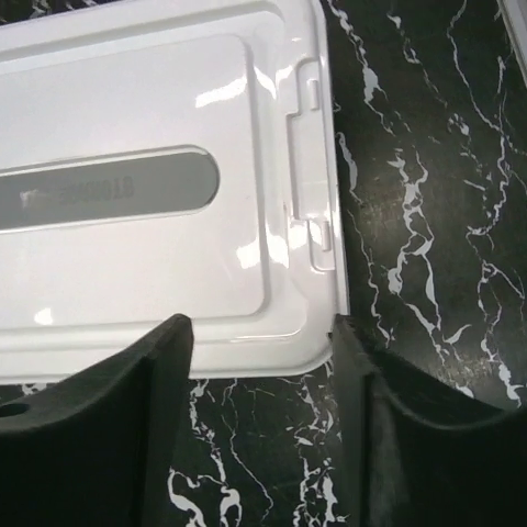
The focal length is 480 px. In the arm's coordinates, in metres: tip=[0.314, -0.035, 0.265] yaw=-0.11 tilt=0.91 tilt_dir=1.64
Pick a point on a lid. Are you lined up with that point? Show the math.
Lid: pixel (107, 148)
Going straight down, the gripper lands at: (309, 306)
Gap right in the picture ≈ -0.113 m
Gap up in the picture ≈ 0.087 m
Picture right, in the arm's axes = (cos(yaw), sin(yaw)) = (cos(-0.11), sin(-0.11)) = (0.994, -0.110)
Picture up, in the arm's axes = (-sin(yaw), cos(yaw)) = (0.110, 0.994)
Move = gap right * picture right + gap up * picture up = -0.113 * (0.994, -0.110) + 0.087 * (0.110, 0.994) = (-0.103, 0.099) m
Target = tip + move = (0.314, -0.035) + (-0.103, 0.099) = (0.211, 0.064) m
Length of the move = sqrt((-0.103)^2 + 0.099^2) = 0.143 m
Lined up (within 0.02 m)? 0.143 >= 0.02, so no
